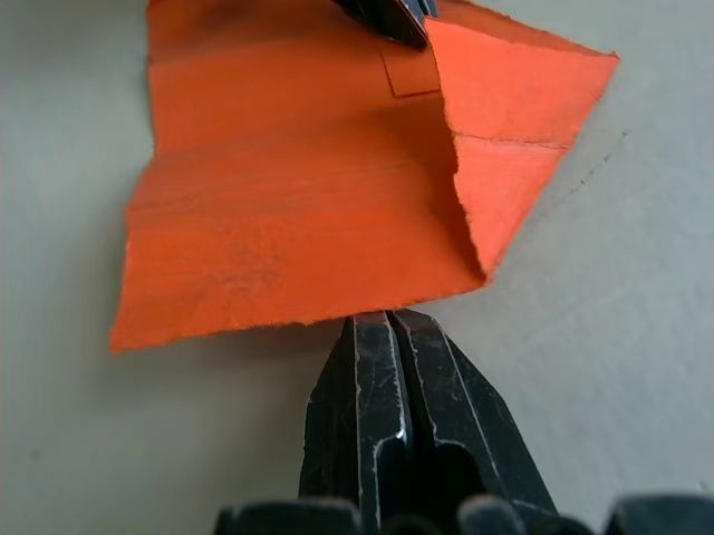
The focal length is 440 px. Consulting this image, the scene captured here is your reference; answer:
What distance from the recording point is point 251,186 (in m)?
0.11

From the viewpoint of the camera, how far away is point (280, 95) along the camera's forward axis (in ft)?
0.47

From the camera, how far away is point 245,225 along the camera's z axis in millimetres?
106

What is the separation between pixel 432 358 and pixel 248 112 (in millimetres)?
108

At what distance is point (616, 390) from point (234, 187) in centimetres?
10.2

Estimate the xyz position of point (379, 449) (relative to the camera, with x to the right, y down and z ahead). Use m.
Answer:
(0.003, 0.024, 0.057)

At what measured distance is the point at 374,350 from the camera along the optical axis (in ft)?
0.24

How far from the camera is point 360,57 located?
14.7cm

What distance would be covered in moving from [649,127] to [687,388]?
7.6cm

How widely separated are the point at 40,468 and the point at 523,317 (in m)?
0.12

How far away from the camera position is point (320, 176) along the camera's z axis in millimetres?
116

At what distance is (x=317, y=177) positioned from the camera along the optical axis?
117 millimetres

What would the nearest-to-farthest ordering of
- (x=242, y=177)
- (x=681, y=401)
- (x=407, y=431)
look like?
(x=407, y=431) < (x=681, y=401) < (x=242, y=177)

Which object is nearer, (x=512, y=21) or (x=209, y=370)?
(x=209, y=370)

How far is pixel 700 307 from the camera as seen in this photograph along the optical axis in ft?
0.33

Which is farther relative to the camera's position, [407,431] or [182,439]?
[182,439]

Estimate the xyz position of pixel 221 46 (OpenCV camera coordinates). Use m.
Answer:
(-0.049, -0.079, 0.157)

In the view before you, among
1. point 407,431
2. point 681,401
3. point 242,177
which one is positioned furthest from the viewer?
point 242,177

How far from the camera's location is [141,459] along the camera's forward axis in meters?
0.10

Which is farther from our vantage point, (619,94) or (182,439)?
(619,94)

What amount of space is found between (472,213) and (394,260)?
0.068 ft

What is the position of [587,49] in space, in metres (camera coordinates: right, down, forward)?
(0.074, -0.069, 0.138)
